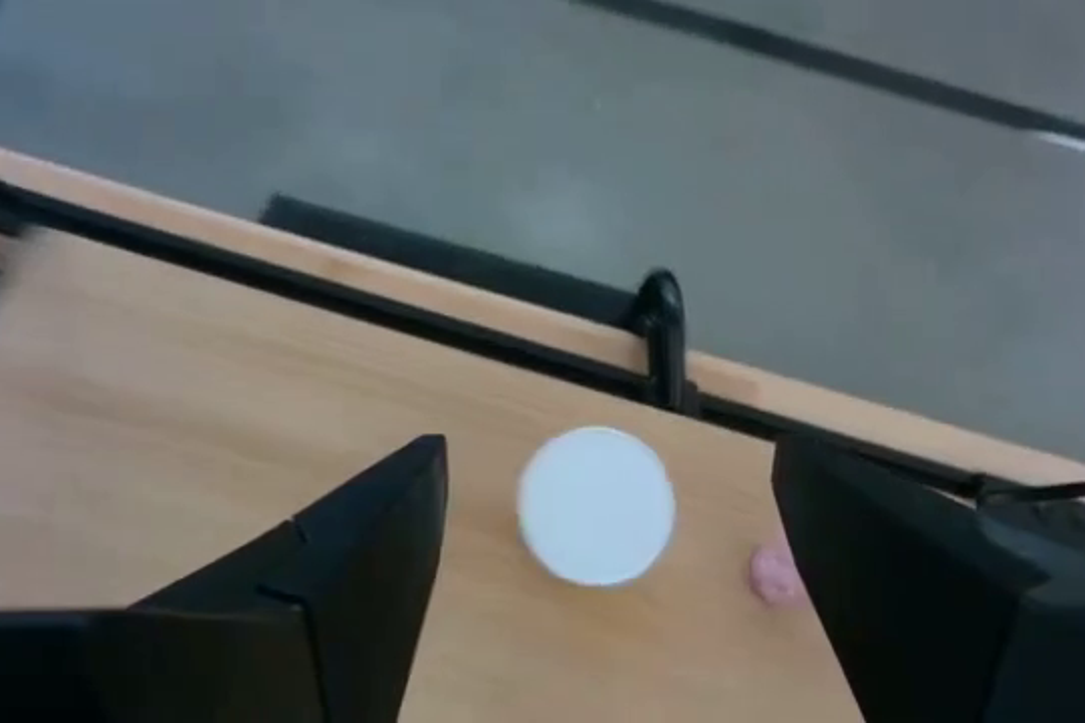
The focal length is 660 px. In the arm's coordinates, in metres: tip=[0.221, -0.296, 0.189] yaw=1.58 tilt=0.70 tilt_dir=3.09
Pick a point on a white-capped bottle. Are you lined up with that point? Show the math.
White-capped bottle: pixel (599, 505)
Where the gripper would land if lowered straight down: (587, 522)
Gap right in the picture: about 0.004 m
Gap up in the picture: about 0.005 m
Picture right, in the arm's axes = (cos(yaw), sin(yaw)) = (cos(1.58), sin(1.58)) = (-0.009, 1.000)
Picture up, in the arm's axes = (-sin(yaw), cos(yaw)) = (-1.000, -0.009)
Move = gap right * picture right + gap up * picture up = 0.004 * (-0.009, 1.000) + 0.005 * (-1.000, -0.009) = (-0.005, 0.004) m
Target = tip + move = (0.221, -0.296) + (-0.005, 0.004) = (0.216, -0.292) m
Distance to move = sqrt((-0.005)^2 + 0.004^2) = 0.006 m
Lined up (within 0.02 m)? 0.006 < 0.02, so yes
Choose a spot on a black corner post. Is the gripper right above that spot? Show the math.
Black corner post: pixel (660, 320)
Where the gripper would land if lowered straight down: (587, 522)
Gap right in the picture: about 0.040 m
Gap up in the picture: about 0.097 m
Picture right, in the arm's axes = (cos(yaw), sin(yaw)) = (cos(1.58), sin(1.58)) = (-0.009, 1.000)
Picture up, in the arm's axes = (-sin(yaw), cos(yaw)) = (-1.000, -0.009)
Move = gap right * picture right + gap up * picture up = 0.040 * (-0.009, 1.000) + 0.097 * (-1.000, -0.009) = (-0.097, 0.039) m
Target = tip + move = (0.221, -0.296) + (-0.097, 0.039) = (0.124, -0.257) m
Distance to move = sqrt((-0.097)^2 + 0.039^2) = 0.105 m
Lined up (within 0.02 m)? 0.105 >= 0.02, so no
